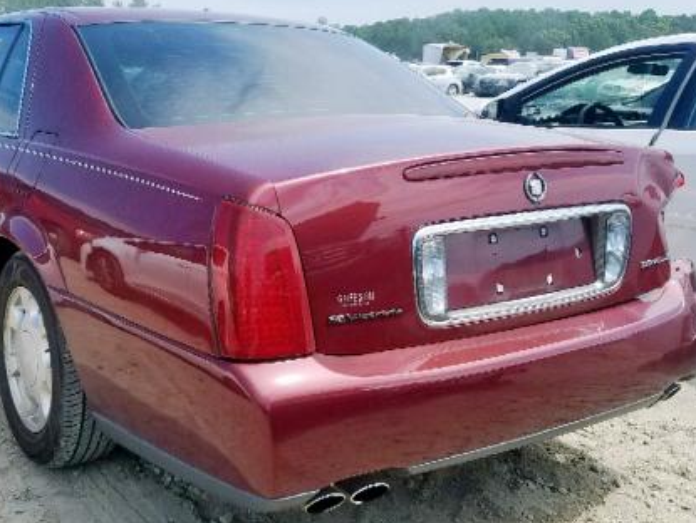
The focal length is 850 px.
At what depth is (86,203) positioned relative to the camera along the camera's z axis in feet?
7.56

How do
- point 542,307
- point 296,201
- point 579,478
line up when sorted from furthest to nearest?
1. point 579,478
2. point 542,307
3. point 296,201

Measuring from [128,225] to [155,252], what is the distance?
155mm

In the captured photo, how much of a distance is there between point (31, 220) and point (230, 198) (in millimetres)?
1003

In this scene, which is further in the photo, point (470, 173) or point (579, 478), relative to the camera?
point (579, 478)

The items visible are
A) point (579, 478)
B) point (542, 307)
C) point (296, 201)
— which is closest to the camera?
point (296, 201)

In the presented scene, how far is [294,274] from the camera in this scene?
1.88 metres

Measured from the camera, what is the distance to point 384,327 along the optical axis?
199 cm

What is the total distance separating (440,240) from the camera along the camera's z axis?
2.04 meters

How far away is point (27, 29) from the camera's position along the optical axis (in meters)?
3.03

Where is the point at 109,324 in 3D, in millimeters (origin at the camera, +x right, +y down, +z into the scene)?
(-631, 167, 2212)

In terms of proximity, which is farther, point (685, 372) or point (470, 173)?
point (685, 372)

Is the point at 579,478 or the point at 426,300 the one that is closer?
the point at 426,300

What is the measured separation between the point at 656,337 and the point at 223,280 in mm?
1283

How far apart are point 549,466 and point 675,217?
1.73 meters

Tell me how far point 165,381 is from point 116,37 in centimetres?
133

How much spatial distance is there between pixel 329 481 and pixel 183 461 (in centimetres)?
38

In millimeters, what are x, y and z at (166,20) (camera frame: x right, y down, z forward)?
(-656, -874, 2984)

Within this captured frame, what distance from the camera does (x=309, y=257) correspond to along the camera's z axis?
189cm

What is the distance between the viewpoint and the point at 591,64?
4.71 metres

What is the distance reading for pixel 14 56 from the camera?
308cm

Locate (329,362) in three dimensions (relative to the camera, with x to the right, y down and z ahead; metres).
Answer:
(-0.04, 0.23, 1.91)

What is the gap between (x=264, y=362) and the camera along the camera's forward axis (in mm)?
1861
